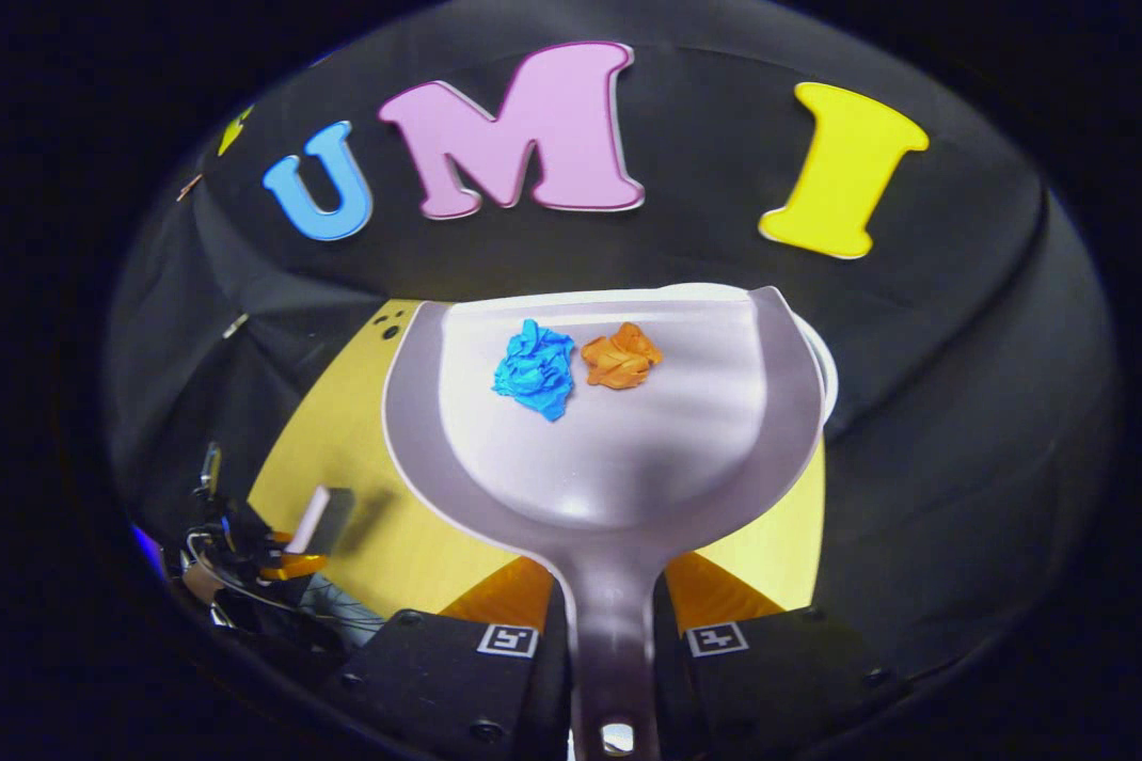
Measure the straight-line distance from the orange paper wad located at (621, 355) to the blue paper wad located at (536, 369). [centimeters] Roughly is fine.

5

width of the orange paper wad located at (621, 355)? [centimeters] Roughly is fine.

4

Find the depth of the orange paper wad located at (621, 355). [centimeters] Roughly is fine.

18

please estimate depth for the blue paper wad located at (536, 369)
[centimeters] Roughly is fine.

17

